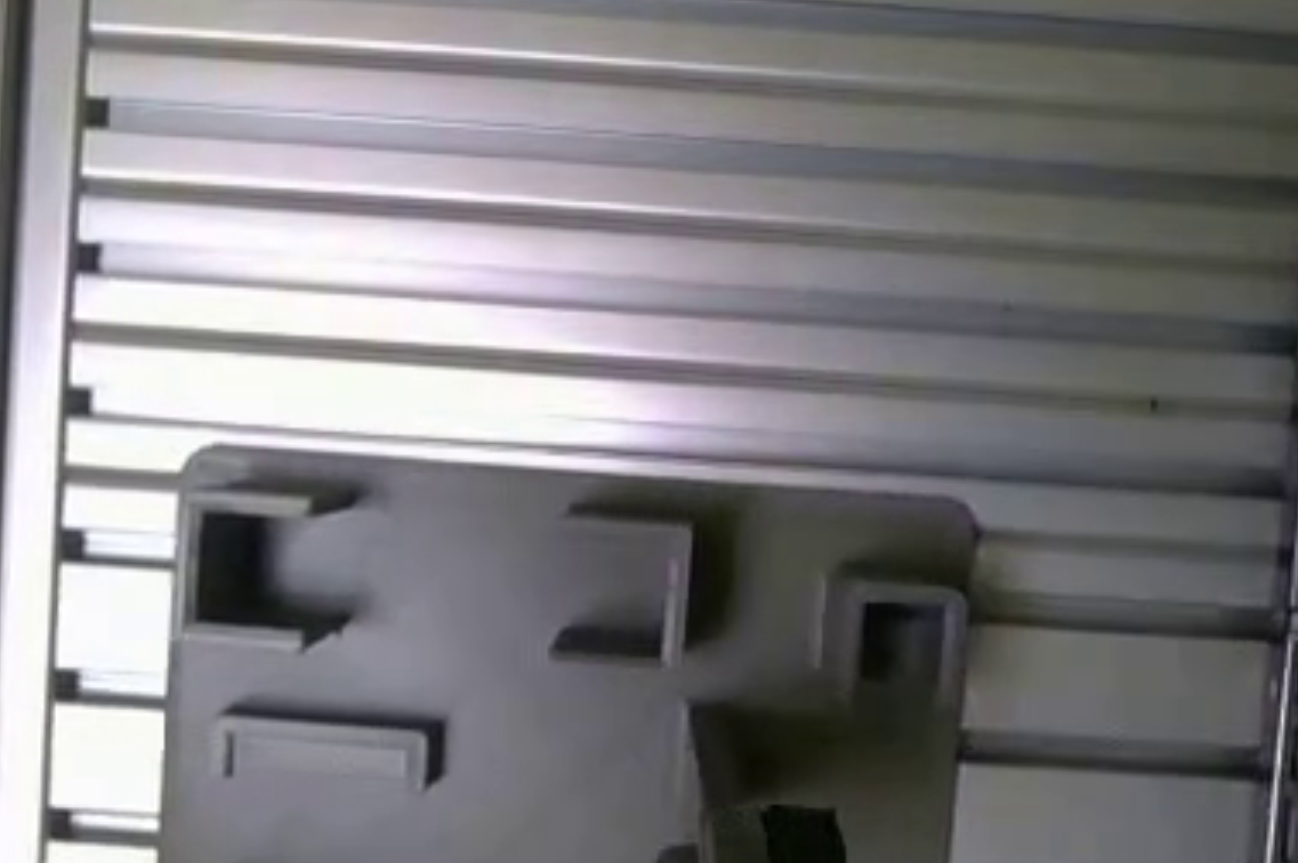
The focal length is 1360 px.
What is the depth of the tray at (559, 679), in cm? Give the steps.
True span ≈ 21.5 cm
Edge pixels: (171, 754), (954, 798)
Span in pixels = √((954 − 171)² + (798 − 754)²) = 784 px
Distance from the camera = focal length × true span ÷ span in pixels = 1360 × 21.5 ÷ 784 = 37.3 cm
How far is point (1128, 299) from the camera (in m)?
0.369
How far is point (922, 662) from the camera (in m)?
0.363
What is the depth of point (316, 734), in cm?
36.0
